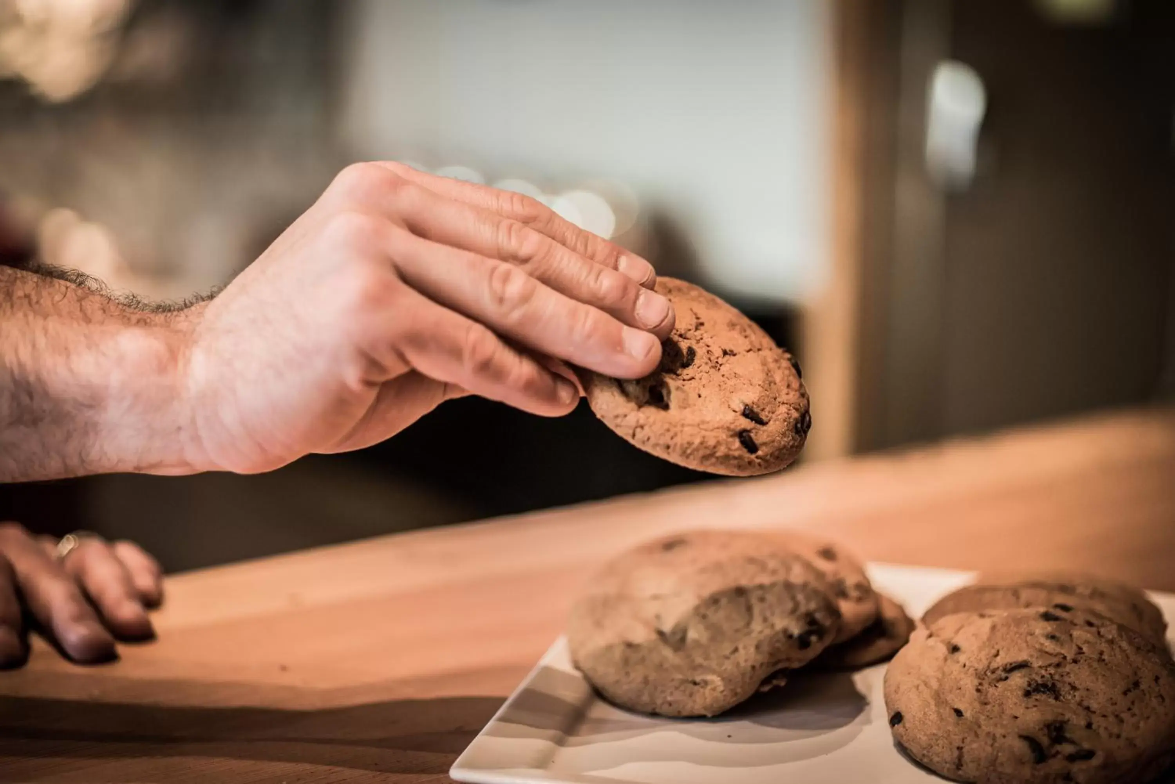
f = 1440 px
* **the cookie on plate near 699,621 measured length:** 9.0 centimeters
